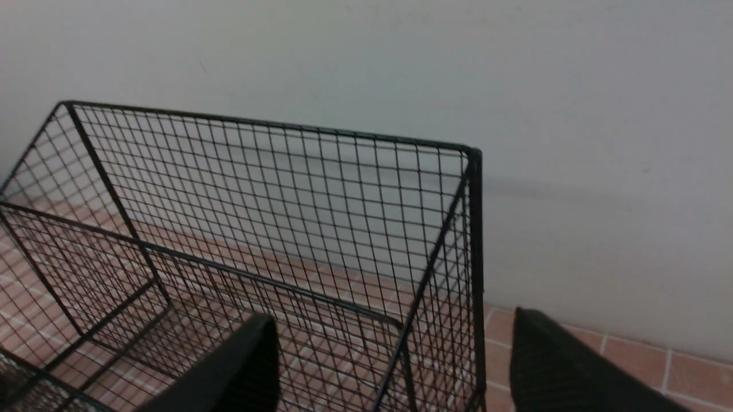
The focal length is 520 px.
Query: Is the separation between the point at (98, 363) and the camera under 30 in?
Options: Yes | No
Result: Yes
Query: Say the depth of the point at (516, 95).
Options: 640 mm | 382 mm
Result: 382 mm
